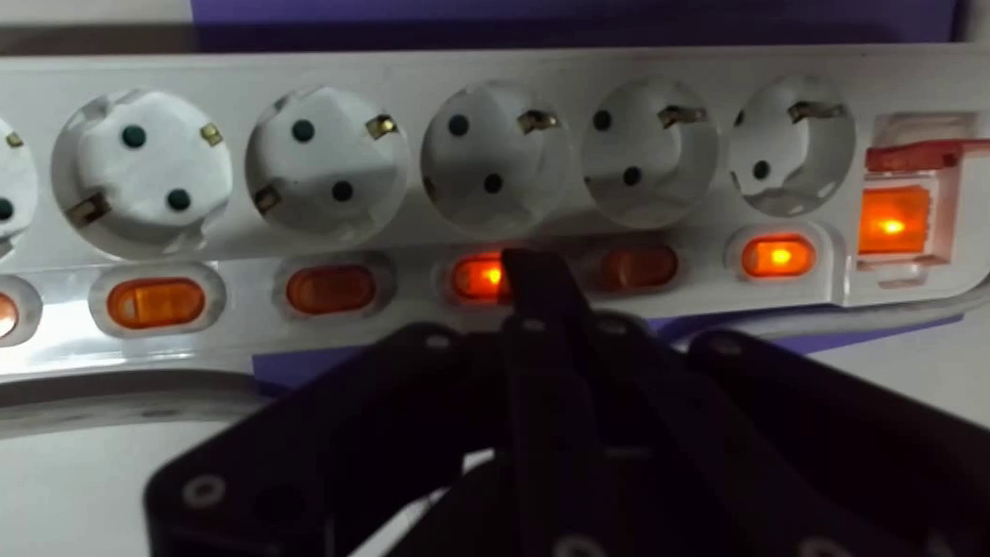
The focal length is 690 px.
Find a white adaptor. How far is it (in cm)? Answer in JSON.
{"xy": [413, 248], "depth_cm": 17.6}
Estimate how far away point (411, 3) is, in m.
0.203
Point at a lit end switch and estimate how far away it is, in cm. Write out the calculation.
Pixel: (893, 222)
Edges: (894, 188), (894, 255)
Span in pixels = 255 - 188 = 67 px
True span ~ 2.0 cm
Depth = focal length * true span / span in pixels = 690 * 2.0 / 67 = 20.6 cm
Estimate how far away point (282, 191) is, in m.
0.180
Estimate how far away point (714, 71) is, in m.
0.181
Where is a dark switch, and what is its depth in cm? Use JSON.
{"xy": [330, 289], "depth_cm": 17.3}
